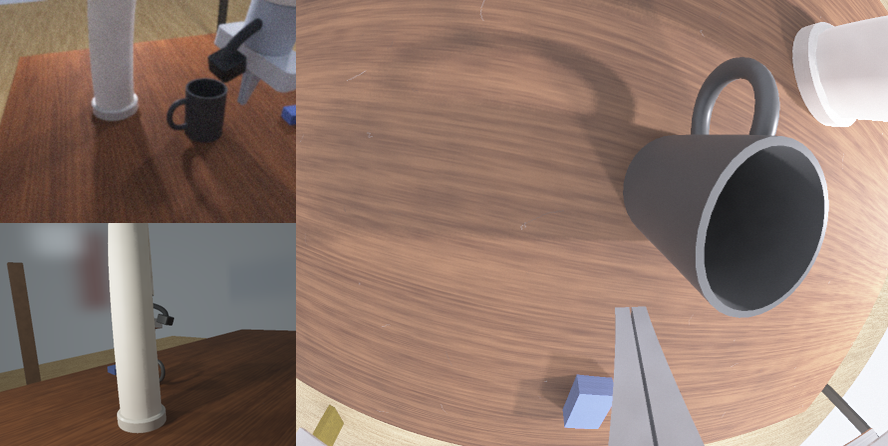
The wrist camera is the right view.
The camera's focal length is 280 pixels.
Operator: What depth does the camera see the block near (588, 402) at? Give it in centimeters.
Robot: 17.8
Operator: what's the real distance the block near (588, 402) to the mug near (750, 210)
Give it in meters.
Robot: 0.173
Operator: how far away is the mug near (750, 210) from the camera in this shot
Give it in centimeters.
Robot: 13.2
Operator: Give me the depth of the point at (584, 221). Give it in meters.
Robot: 0.159
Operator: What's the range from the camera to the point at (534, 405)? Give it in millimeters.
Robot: 198
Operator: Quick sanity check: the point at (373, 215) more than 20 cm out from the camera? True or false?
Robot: false
